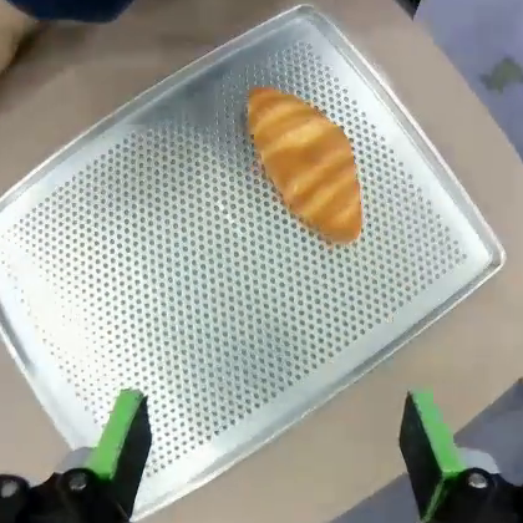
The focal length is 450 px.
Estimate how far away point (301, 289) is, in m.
0.37
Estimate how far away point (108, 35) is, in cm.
37.8
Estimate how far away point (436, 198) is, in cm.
37.4
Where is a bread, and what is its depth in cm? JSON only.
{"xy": [305, 152], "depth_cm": 32.3}
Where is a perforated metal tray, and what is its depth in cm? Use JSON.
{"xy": [147, 264], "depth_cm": 36.5}
